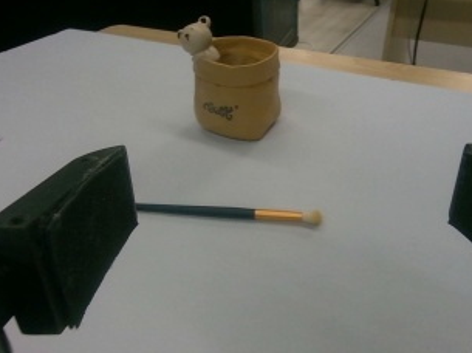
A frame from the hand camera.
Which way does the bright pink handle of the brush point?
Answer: The handle is dark blue, pointing left.
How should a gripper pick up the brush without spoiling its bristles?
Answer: Grip it gently around the handle and keep the jaws off the soft tip.
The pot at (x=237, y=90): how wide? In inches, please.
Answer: About 3.0 inches.
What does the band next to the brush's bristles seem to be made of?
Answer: It seems to be made of shiny, gold or copper-coloured metal.
